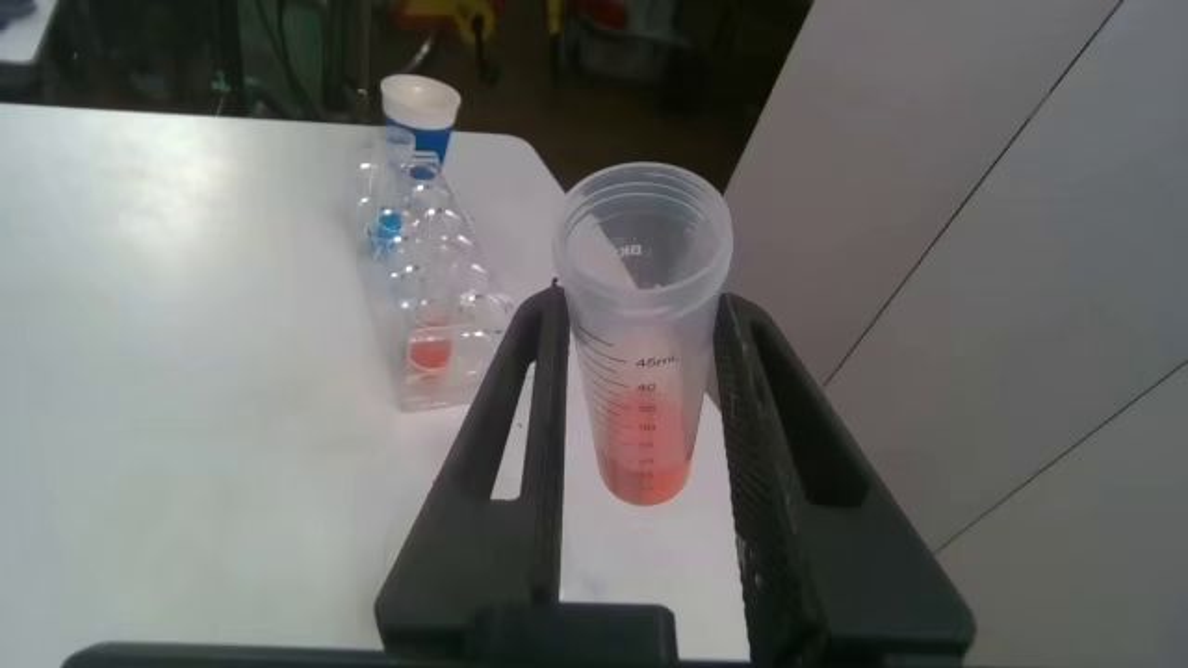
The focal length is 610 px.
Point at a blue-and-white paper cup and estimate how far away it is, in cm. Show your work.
Location: (422, 102)
Opposite edges: (382, 104), (454, 124)
Apparent span = √((454 − 382)² + (124 − 104)²) = 75 px
Actual span ≈ 7.1 cm
Depth = focal length × actual span ÷ apparent span = 610 × 7.1 ÷ 75 = 57.7 cm
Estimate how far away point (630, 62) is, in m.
3.082
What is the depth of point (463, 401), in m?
0.440
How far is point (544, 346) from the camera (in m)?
0.114
